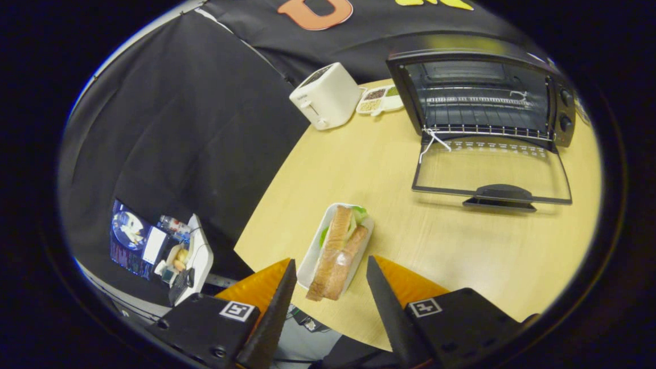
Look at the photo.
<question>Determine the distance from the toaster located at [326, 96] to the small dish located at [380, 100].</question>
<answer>My estimate is 18.0 cm.</answer>
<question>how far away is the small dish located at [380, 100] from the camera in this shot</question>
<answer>The small dish located at [380, 100] sits about 50.7 cm away.</answer>
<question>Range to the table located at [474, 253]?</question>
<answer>18.1 cm, roughly.</answer>
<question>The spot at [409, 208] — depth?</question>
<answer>The camera is 28.9 cm from the spot at [409, 208].</answer>
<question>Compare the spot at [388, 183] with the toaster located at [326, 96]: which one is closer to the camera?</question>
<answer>That would be the spot at [388, 183].</answer>
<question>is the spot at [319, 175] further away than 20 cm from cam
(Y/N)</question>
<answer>Y</answer>
